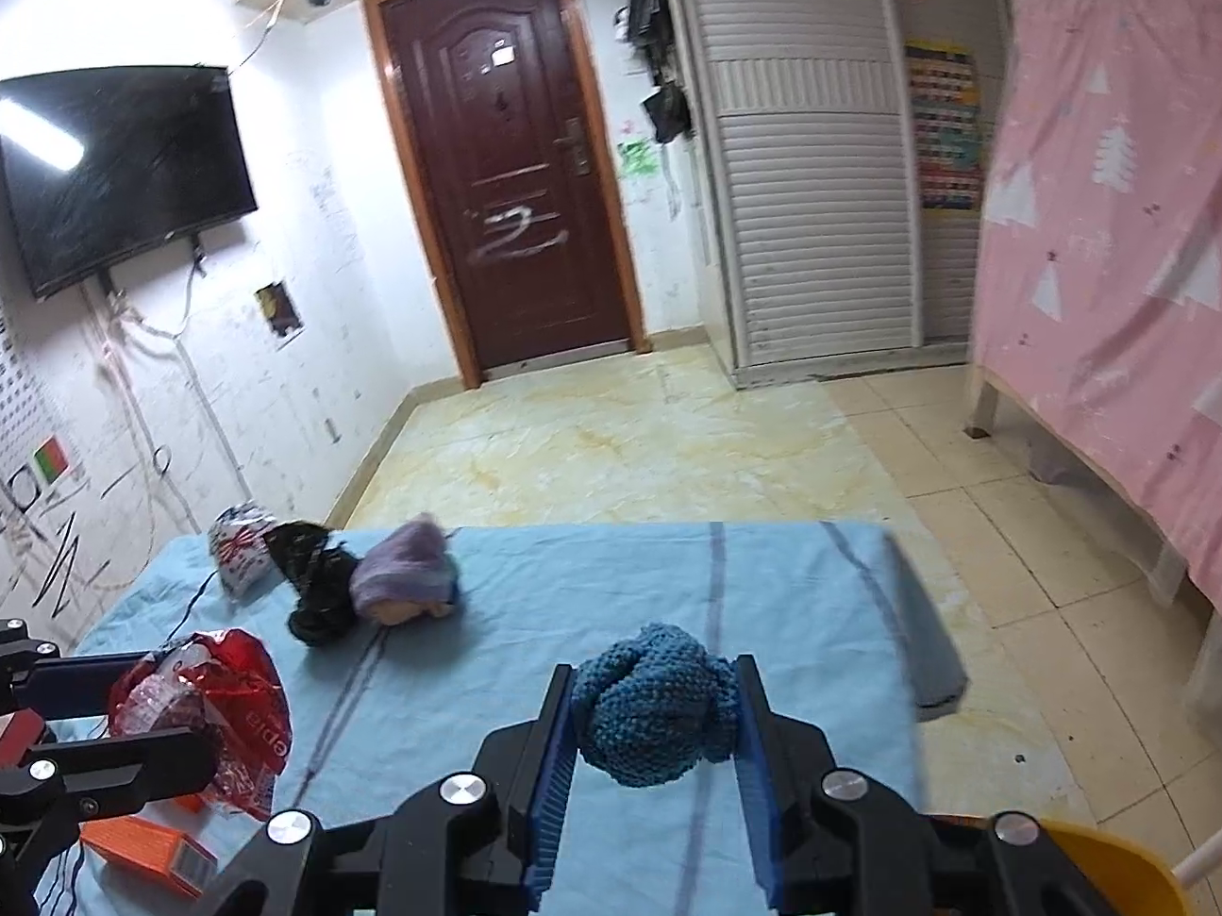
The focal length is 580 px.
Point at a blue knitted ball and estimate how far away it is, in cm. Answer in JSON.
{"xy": [656, 716], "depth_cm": 9.9}
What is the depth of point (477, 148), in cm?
201.7
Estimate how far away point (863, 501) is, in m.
1.50
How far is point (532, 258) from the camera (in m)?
2.35
